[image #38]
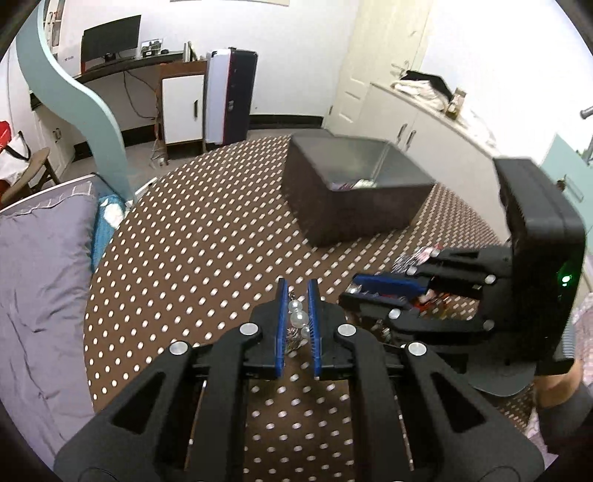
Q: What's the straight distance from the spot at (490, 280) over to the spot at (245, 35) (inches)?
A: 84.5 in
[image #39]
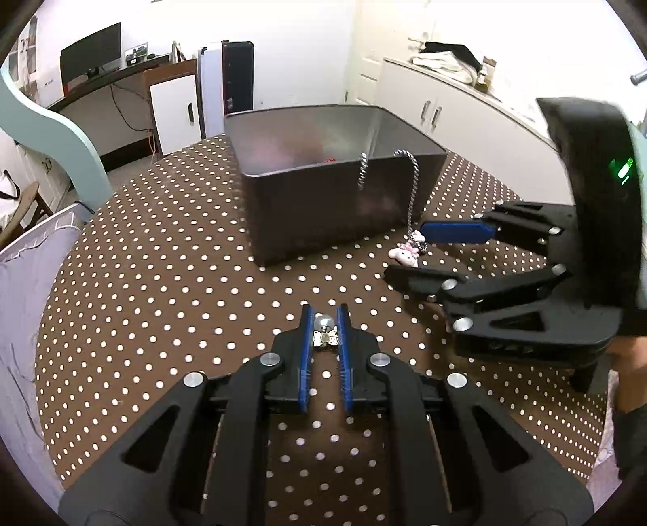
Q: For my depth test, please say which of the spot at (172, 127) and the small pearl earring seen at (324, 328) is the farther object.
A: The spot at (172, 127)
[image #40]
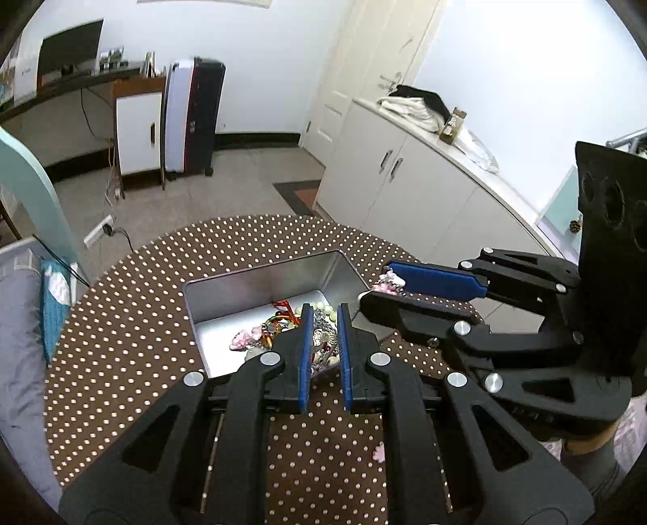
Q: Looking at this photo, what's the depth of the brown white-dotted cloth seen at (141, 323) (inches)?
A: 6.9 in
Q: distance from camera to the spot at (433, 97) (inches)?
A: 38.3 in
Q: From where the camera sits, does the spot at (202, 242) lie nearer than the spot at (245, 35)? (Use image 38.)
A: Yes
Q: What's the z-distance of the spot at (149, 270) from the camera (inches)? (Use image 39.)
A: 5.5 in
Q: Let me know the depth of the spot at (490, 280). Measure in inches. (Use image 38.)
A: 4.5 in
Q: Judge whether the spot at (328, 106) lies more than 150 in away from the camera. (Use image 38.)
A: No
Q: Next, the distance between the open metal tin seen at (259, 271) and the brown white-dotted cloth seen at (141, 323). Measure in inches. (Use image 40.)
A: 5.0 in
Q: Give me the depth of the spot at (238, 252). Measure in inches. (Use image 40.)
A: 10.8 in
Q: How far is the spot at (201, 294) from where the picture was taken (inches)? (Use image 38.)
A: 5.9 in
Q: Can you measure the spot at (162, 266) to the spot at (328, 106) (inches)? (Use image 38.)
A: 99.9 in
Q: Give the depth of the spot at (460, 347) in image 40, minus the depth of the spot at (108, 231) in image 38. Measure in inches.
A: -14.1 in
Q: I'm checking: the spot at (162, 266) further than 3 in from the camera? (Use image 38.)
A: Yes
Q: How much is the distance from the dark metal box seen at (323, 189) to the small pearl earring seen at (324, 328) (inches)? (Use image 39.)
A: 2.8 in
